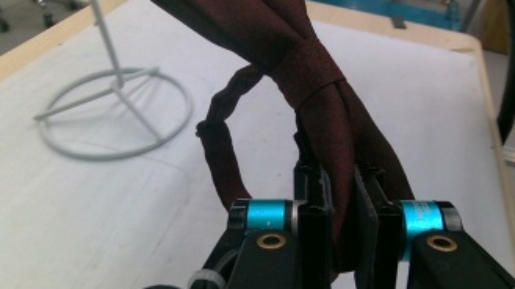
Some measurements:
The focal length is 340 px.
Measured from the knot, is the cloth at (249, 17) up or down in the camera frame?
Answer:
Up
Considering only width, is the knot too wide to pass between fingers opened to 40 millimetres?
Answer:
No
